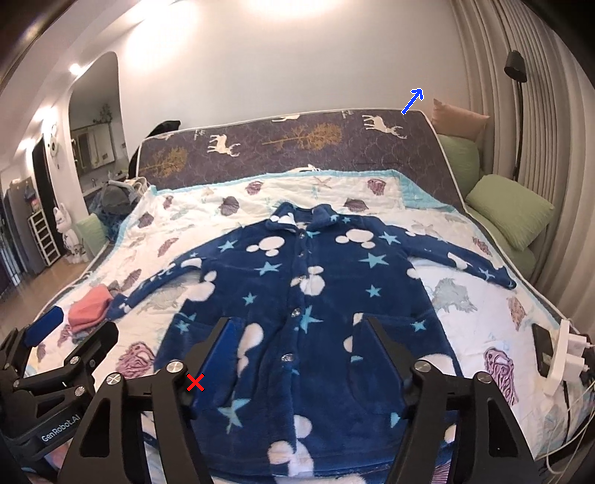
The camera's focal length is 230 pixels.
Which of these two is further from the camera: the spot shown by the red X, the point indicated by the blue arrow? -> The point indicated by the blue arrow
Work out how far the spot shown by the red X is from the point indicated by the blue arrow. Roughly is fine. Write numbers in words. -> Sixty-six inches
